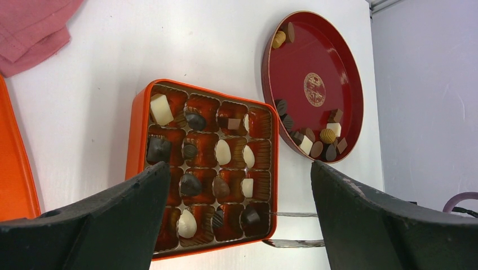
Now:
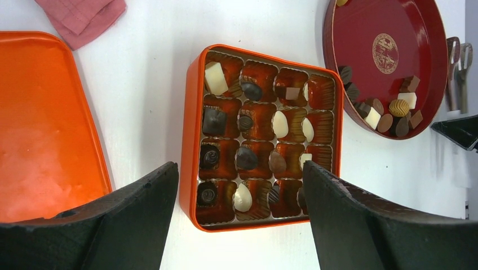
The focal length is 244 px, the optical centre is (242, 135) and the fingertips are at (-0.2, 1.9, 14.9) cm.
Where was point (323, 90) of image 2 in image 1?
[262, 121]
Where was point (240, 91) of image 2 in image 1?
[184, 122]
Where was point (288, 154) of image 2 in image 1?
[231, 179]
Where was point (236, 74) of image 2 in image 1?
[181, 106]
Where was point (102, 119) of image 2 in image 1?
[36, 148]
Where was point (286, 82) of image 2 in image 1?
[229, 113]
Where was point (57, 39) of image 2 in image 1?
out of view
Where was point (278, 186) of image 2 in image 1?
[222, 211]
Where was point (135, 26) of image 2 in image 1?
[79, 56]
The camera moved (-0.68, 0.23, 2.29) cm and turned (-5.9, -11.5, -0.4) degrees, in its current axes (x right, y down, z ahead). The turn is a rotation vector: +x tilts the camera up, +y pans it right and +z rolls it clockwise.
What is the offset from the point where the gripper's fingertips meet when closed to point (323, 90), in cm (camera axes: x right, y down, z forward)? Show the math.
Same point in image 1: (262, 121)
Lens distortion: small
Without the rotation = (262, 121) rotated by (5.9, 11.5, 0.4) degrees = (314, 95)
Shift in x = 314 - 323 = -9 px, too small to triangulate
Estimated depth: about 31.1 cm
Right of the camera = (x - centre x) * depth / focal length = (323 - 242) * 31.1 / 244 = 10.3 cm
Down from the camera = (y - centre y) * depth / focal length = (90 - 135) * 31.1 / 244 = -5.7 cm
Offset = (right, down, depth) - fingertips = (10.3, -5.7, 31.1) - (-0.2, 1.9, 14.9) = (10.5, -7.6, 16.2) cm
Would the fingertips close on that exact spot? no
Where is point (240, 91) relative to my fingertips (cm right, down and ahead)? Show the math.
Same point in image 1: (184, 122)
Lens distortion: small
Without the rotation = (184, 122) rotated by (5.9, 11.5, 0.4) degrees = (234, 97)
Shift in x = 234 - 240 = -6 px, too small to triangulate
Estimated depth: about 27.1 cm
Right of the camera = (x - centre x) * depth / focal length = (240 - 242) * 27.1 / 244 = -0.2 cm
Down from the camera = (y - centre y) * depth / focal length = (91 - 135) * 27.1 / 244 = -4.9 cm
Offset = (right, down, depth) - fingertips = (-0.2, -4.9, 27.1) - (-0.2, 1.9, 14.9) = (0.0, -6.8, 12.2) cm
Would the fingertips close on that exact spot? no
